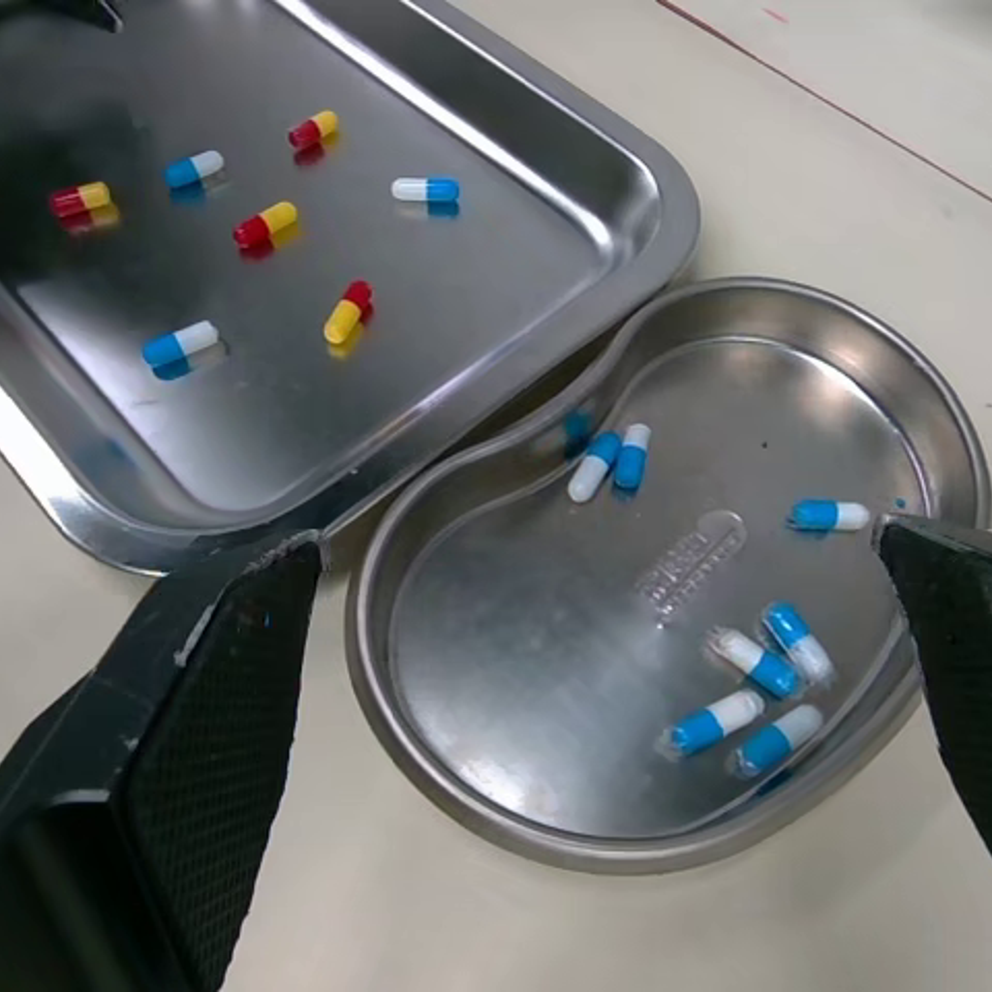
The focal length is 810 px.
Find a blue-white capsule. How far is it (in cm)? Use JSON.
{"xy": [784, 621], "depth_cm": 19.9}
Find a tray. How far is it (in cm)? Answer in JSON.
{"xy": [528, 625], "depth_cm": 19.9}
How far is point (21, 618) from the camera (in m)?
0.19
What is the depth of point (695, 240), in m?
0.24
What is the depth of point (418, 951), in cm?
16.1
